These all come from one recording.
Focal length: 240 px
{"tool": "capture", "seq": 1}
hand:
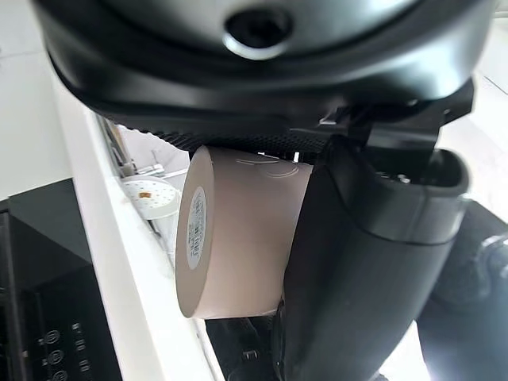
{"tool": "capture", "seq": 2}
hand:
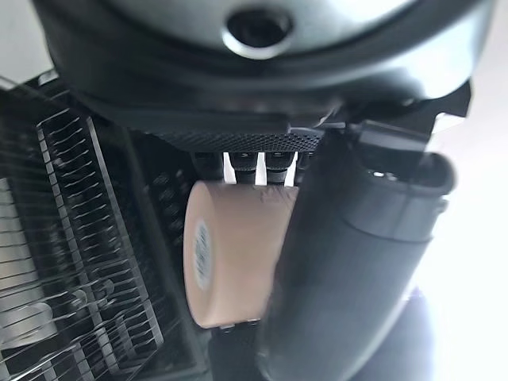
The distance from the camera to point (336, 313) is 3.0 inches.
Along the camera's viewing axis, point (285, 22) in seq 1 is 1.6 inches out.
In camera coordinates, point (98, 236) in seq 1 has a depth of 12.2 inches.
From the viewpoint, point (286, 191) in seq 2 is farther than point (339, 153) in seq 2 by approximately 2.3 inches.
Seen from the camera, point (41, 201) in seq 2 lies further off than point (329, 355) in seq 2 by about 12.6 inches.
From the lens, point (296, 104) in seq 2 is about 2.2 inches away.
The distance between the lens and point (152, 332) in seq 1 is 10.3 inches.
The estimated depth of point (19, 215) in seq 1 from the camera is 13.1 inches.
